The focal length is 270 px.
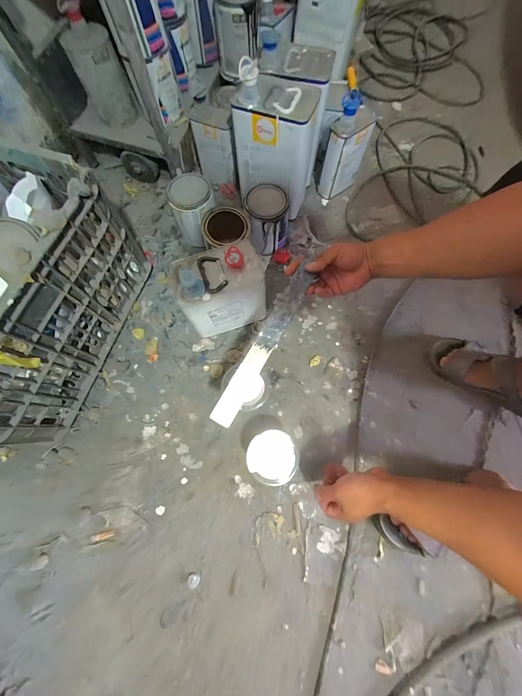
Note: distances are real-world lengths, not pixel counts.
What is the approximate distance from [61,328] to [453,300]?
831 millimetres

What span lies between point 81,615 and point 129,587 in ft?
0.314

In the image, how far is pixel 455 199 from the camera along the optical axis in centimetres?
79.2

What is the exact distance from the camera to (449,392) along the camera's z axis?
596 millimetres

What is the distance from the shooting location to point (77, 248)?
46.6 centimetres

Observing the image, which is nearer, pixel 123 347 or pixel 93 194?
pixel 93 194

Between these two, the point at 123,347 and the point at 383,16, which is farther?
the point at 383,16

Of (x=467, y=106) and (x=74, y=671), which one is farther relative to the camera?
(x=467, y=106)

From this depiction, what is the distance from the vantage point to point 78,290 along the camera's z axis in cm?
48.4

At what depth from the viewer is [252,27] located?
2.116 feet

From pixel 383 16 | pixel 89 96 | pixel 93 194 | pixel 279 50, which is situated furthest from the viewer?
pixel 383 16

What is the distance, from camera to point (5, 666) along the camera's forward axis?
499 mm

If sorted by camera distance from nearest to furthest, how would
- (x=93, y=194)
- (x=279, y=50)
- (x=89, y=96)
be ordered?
1. (x=93, y=194)
2. (x=279, y=50)
3. (x=89, y=96)

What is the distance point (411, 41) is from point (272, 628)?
1835mm

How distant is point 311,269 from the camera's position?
442 mm

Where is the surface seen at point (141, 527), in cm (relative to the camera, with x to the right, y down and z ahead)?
(-23.6, 35.6, 53.4)

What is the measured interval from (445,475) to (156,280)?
791 millimetres

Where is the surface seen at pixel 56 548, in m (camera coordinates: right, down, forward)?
(-0.402, 0.394, 0.530)

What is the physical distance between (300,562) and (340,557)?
0.077 meters

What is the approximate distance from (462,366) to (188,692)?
0.816m

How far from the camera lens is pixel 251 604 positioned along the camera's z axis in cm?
50.6

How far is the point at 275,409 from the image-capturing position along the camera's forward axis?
1.967ft

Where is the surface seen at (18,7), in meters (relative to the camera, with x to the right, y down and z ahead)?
(-0.533, -0.750, 0.593)
